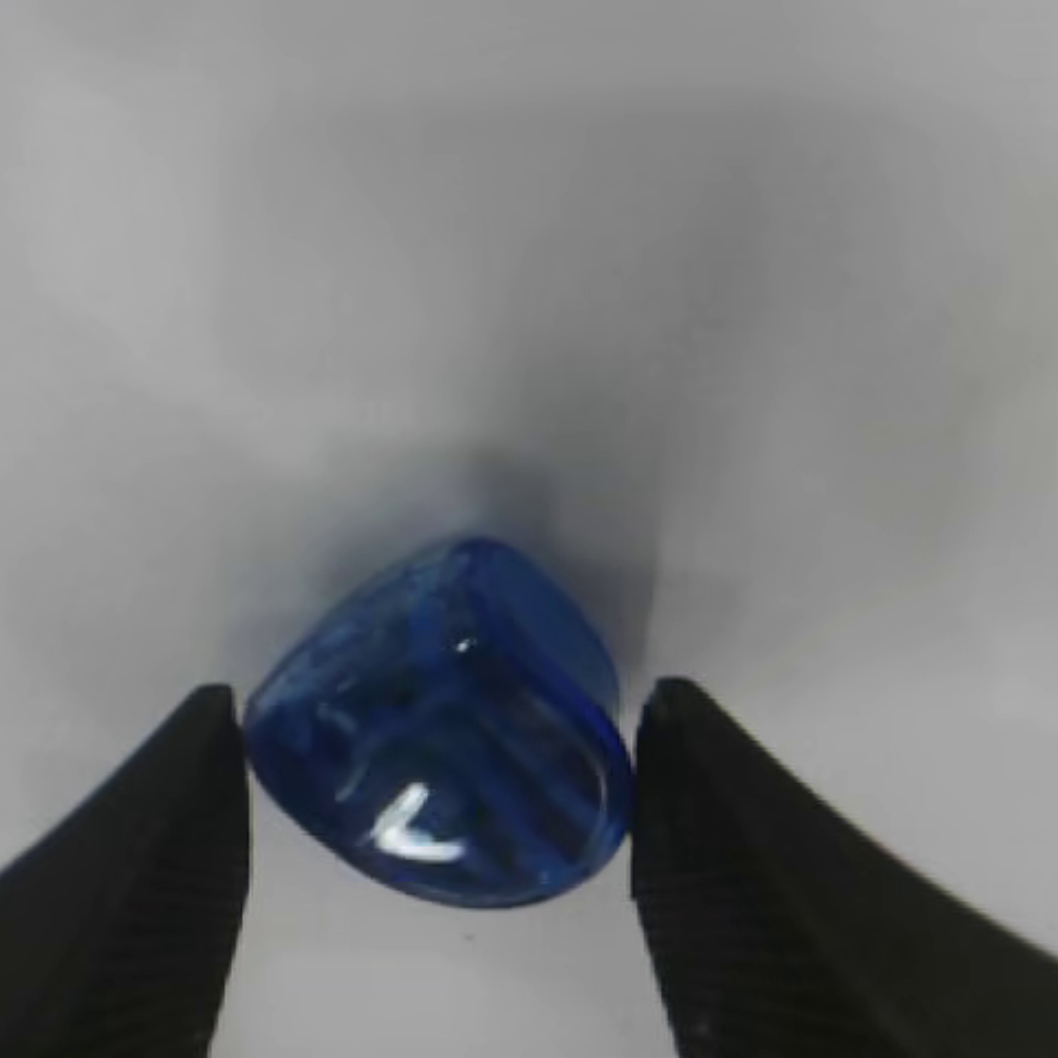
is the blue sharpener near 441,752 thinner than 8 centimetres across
yes
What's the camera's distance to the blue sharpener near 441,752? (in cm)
11.6
